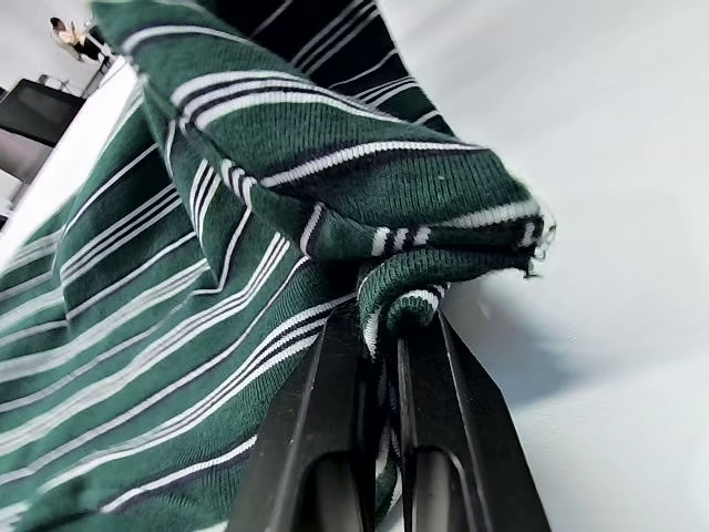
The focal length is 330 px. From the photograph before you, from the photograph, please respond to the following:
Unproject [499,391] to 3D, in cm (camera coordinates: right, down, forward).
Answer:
(2.4, 1.9, 6.1)

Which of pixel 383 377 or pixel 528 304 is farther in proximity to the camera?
pixel 528 304

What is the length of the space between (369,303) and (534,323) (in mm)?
64

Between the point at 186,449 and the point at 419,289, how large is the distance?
0.102m

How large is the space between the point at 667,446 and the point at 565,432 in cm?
2.2

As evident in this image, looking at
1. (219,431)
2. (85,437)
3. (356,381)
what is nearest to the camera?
(356,381)

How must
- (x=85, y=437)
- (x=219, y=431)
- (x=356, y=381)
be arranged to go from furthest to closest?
(x=85, y=437)
(x=219, y=431)
(x=356, y=381)

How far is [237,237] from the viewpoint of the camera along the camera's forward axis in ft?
0.468

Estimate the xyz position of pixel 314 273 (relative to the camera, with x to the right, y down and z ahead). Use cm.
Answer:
(-1.5, -0.3, 9.6)

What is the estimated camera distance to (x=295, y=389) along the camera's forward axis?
0.062 m

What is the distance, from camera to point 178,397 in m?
0.137

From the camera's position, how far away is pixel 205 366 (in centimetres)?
13.5

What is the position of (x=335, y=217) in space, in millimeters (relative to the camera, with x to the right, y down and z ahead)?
(-7, -15, 74)

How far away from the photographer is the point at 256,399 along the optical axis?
9.8cm

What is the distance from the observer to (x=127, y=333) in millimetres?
174

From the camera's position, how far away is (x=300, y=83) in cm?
8.0

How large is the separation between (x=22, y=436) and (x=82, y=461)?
2.70 inches

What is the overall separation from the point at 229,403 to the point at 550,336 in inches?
4.01

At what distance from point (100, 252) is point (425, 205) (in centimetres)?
20.3

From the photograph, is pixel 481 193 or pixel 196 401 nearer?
pixel 481 193

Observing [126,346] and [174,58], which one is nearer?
[174,58]

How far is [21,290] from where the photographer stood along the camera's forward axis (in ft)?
0.706

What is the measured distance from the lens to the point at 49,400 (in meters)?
0.188
